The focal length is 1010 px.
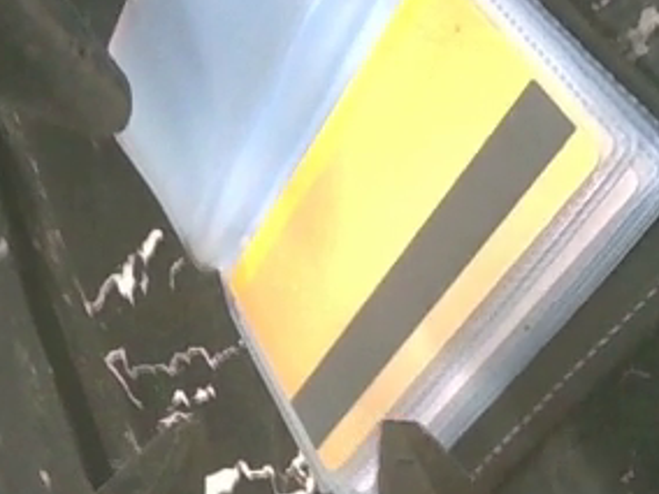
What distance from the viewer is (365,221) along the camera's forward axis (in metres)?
0.195

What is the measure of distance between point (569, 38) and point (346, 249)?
0.057 meters

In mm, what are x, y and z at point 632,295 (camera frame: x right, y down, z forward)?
(49, 8, 163)

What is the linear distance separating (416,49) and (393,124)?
0.046 ft

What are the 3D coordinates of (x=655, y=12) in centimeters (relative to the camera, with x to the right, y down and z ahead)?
(5.3, -3.8, 16.6)

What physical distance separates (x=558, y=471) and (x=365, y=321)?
0.149 ft

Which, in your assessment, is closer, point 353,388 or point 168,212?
point 353,388

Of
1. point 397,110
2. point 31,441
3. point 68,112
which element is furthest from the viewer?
point 31,441

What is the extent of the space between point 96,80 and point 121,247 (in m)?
0.082

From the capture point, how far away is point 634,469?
17.1cm

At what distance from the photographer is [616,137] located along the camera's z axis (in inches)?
6.12

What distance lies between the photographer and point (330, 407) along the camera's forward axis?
7.91 inches

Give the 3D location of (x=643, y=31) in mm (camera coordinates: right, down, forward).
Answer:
(51, -35, 168)

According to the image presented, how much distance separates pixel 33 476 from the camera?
325mm

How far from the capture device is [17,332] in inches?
12.95

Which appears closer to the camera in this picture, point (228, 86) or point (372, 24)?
point (372, 24)

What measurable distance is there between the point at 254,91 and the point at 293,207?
2.8 centimetres

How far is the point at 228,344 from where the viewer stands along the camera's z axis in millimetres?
248

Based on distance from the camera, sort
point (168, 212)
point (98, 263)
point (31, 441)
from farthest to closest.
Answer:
point (31, 441) → point (98, 263) → point (168, 212)

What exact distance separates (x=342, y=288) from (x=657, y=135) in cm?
6.9

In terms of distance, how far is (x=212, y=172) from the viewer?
232mm

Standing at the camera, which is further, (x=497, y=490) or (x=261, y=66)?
(x=261, y=66)

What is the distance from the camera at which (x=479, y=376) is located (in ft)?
0.580
